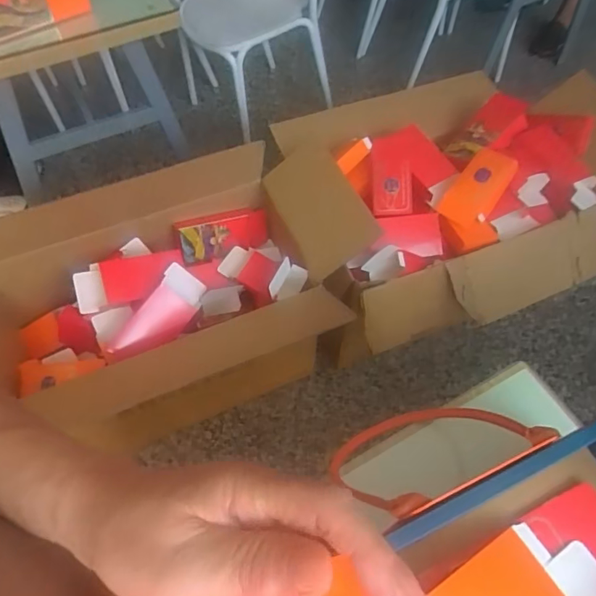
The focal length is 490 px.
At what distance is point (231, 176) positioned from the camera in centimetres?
121.9

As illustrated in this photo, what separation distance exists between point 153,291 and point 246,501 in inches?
37.51

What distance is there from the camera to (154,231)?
1251mm

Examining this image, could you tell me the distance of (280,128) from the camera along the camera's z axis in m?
1.34

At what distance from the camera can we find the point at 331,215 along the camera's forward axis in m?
1.21

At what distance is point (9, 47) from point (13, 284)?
1.824 feet

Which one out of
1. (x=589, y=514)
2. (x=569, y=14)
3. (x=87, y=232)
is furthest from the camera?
(x=569, y=14)

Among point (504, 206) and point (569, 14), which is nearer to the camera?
point (504, 206)

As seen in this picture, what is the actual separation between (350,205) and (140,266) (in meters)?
0.51

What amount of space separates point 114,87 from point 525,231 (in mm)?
1762

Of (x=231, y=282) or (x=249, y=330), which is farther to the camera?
(x=231, y=282)

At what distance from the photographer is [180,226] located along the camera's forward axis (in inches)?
49.45

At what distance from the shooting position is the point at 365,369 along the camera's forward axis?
1.48 metres

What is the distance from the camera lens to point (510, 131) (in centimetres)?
128.4

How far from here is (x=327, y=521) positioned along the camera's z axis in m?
0.19

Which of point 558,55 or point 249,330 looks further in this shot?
point 558,55

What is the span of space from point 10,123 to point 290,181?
0.79 m

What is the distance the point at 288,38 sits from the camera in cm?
240.7

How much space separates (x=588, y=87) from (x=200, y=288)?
1.08 m

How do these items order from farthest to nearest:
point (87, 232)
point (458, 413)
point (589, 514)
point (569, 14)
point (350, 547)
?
point (569, 14) → point (87, 232) → point (458, 413) → point (589, 514) → point (350, 547)

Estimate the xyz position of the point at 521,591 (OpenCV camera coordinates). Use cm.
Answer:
(21.2, 27.9, 46.8)

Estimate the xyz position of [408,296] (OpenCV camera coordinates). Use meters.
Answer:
(0.255, -0.004, 1.135)

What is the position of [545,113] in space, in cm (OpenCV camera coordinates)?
(64.9, -48.2, 128.9)
